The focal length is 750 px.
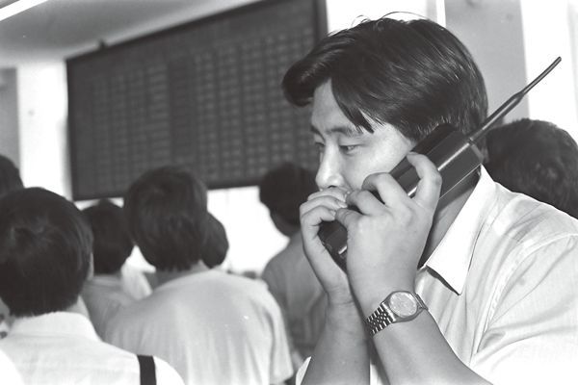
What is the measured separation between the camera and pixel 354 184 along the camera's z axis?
477 millimetres

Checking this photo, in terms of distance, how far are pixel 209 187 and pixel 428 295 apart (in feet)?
2.91

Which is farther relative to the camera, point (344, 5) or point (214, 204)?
point (214, 204)

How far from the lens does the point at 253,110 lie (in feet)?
4.35

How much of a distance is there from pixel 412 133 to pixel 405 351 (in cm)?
16

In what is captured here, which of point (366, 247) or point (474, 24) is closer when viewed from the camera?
point (366, 247)

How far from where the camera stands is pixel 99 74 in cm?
127

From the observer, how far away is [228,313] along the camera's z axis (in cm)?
90

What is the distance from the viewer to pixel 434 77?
1.53 ft

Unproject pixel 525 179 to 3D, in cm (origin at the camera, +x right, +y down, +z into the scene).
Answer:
(17, -1, 53)

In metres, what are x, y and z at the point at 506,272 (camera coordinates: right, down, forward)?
(0.12, 0.04, 0.41)

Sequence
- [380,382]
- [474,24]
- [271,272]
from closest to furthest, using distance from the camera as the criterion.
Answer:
[380,382]
[474,24]
[271,272]

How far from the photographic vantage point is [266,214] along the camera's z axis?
1.28 meters

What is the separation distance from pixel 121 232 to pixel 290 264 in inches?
12.1

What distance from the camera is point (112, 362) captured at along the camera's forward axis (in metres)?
0.61

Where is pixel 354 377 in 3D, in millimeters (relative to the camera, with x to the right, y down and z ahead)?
(42, 118, 476)

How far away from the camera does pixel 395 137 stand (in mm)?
472

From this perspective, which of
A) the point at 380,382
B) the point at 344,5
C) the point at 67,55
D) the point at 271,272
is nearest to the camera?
the point at 380,382

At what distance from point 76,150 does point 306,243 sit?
34.2 inches

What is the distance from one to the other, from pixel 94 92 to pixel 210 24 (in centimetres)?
25

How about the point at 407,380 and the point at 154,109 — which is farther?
the point at 154,109

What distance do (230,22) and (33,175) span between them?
0.54 metres

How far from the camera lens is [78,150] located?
126 centimetres
